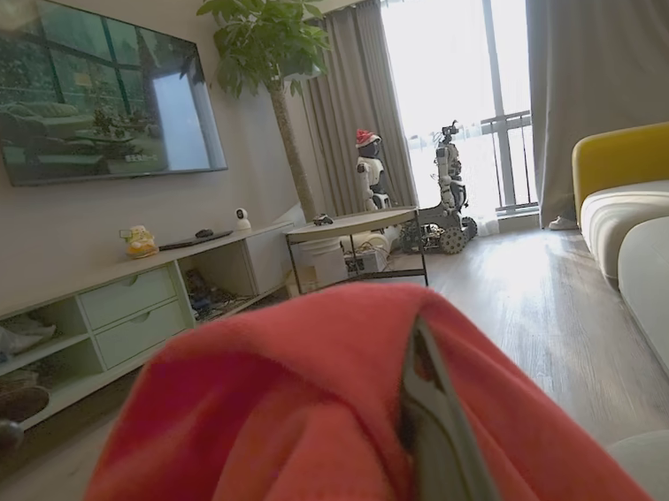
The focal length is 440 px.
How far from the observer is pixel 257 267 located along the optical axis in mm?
2396

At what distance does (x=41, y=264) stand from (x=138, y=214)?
0.514 m

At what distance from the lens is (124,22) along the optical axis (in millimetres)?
2273

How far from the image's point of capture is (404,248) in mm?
3630

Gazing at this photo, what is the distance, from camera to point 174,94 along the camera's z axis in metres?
2.490

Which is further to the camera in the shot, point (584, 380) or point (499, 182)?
point (499, 182)

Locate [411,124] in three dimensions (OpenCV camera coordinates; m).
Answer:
(0.670, -1.103, 3.801)

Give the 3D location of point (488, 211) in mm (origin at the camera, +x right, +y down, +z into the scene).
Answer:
(1336, -339, 3708)

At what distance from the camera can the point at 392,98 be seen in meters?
3.675

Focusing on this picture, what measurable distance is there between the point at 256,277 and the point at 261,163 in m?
1.083

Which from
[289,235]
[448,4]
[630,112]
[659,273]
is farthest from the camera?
[448,4]

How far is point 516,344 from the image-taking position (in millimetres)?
1465

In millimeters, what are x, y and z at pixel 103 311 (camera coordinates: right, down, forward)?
(-824, 222, 1692)

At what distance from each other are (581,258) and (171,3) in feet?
9.040

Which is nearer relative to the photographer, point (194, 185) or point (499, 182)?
point (194, 185)

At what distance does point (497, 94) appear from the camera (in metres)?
3.561

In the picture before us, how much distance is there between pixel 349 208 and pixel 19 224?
2505mm

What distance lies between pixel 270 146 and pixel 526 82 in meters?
2.135

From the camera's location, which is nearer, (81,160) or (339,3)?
(81,160)

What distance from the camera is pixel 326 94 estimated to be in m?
3.839

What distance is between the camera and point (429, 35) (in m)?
3.657

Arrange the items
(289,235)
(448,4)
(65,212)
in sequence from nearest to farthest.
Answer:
(65,212) < (289,235) < (448,4)

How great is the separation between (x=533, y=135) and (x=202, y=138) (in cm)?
237.3
